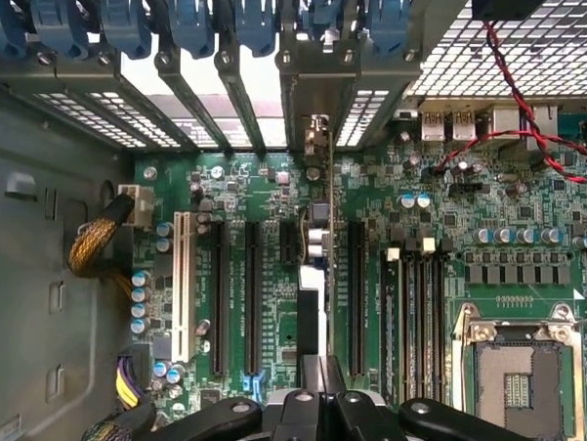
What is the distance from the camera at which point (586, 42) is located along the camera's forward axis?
146mm

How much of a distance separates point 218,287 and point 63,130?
11.5cm

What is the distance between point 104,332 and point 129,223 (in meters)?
0.063

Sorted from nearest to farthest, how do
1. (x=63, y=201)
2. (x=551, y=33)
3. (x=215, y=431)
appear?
(x=215, y=431) < (x=551, y=33) < (x=63, y=201)

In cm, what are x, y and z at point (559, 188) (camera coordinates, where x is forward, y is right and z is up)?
(23.3, 16.2, 2.0)

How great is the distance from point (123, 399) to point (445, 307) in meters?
0.186

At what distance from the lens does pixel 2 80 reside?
13.1 cm

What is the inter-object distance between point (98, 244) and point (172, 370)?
9.6 cm

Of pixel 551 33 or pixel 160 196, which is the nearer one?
pixel 551 33

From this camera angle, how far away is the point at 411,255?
0.717ft

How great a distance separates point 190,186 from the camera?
22.8 centimetres

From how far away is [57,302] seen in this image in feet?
0.570

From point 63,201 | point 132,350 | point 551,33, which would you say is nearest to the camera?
point 551,33

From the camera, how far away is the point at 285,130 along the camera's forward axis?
7.73 inches

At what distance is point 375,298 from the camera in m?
0.231

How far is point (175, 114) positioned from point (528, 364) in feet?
0.788

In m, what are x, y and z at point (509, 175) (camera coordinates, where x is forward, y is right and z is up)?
(0.231, 0.130, 0.027)

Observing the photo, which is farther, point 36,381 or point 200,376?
point 200,376

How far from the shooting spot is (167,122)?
0.604 feet

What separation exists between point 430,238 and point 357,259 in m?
0.045

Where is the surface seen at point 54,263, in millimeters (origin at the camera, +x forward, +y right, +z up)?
(172, -108, -19)

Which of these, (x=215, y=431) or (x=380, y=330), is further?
(x=380, y=330)

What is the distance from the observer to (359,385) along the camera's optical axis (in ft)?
0.743
